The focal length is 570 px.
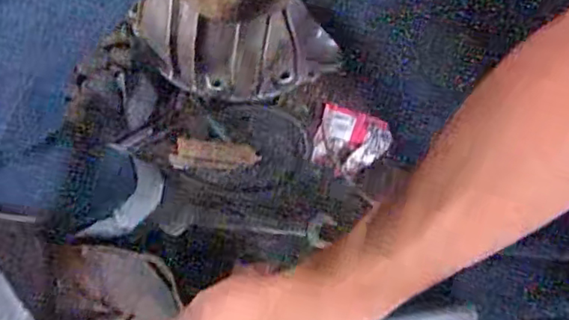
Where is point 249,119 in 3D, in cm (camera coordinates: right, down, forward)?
(-5.1, -5.9, 83.2)

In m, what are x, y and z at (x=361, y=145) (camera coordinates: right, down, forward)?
(0.109, -0.021, 0.813)

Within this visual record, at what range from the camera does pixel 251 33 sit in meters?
0.731

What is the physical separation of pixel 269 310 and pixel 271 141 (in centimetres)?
52.1

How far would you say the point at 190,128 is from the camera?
0.812m

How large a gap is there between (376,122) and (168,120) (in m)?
0.296

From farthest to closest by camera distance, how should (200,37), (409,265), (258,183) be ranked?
1. (258,183)
2. (200,37)
3. (409,265)

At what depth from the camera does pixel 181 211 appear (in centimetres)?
78.9

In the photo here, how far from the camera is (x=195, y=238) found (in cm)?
78.3

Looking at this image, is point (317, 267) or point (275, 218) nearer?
point (317, 267)

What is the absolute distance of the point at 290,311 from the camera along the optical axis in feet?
1.029

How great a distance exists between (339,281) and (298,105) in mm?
558

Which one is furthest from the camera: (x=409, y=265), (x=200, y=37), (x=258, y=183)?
(x=258, y=183)

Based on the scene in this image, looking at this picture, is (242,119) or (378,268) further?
(242,119)

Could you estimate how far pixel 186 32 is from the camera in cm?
74.0

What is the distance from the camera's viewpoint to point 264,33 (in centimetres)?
73.6

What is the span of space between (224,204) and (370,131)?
0.763 feet

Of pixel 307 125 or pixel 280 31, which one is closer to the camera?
pixel 280 31

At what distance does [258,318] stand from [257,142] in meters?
0.516

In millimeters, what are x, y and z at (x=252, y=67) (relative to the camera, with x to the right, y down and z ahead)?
(-42, -123, 763)

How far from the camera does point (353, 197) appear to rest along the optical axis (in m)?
0.792

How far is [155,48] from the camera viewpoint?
31.93 inches

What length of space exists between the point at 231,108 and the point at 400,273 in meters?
0.567
